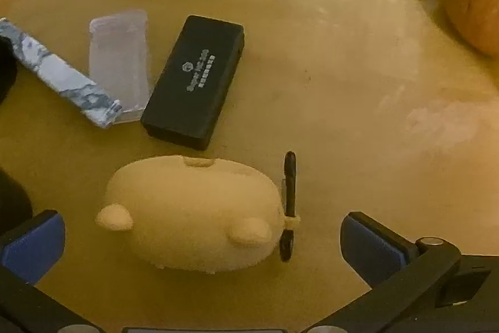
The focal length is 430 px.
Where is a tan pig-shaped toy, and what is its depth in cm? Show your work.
Location: (193, 218)
Opposite edges: (104, 205), (283, 223)
Size in the image = sqrt((283 - 104)^2 + (223 - 205)^2) = 180 px
Physical size ≈ 6.3 cm
Distance from the camera = focal length * physical size / size in the image = 430 * 6.3 / 180 = 15.1 cm
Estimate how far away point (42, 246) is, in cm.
10.7
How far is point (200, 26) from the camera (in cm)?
22.0
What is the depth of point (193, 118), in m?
0.196
